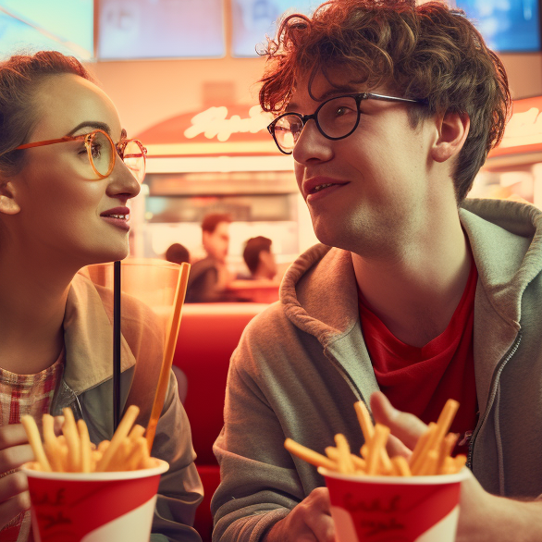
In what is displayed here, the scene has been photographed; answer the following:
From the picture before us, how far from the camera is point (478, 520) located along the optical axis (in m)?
0.90

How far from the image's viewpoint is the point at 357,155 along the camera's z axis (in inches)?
59.3

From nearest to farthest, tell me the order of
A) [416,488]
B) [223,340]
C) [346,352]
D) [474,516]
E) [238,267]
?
[416,488] < [474,516] < [346,352] < [223,340] < [238,267]

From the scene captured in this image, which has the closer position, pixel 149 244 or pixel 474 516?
pixel 474 516

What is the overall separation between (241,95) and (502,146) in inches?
125

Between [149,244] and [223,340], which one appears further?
[149,244]

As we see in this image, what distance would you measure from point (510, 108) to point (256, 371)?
2.89 ft

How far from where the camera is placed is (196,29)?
9.60m

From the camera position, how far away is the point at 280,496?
136cm

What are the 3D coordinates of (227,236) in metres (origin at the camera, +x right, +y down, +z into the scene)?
(-0.37, -0.29, 6.67)

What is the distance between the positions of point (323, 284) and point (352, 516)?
0.92 meters

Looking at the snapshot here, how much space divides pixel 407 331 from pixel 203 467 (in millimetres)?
923

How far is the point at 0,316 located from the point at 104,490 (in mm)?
990

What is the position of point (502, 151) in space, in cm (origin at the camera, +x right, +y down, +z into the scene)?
(227, -117, 796)

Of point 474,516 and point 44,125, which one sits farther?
point 44,125

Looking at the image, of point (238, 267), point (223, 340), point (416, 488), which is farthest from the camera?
point (238, 267)

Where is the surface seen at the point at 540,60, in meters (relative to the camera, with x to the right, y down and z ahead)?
(3.18, -2.49, 9.64)

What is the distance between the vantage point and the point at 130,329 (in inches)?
52.1

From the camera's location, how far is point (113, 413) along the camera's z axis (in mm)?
1413

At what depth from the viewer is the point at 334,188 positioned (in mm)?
1520

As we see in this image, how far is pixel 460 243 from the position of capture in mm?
1609

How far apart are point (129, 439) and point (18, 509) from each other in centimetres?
36

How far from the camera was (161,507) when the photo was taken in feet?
5.17
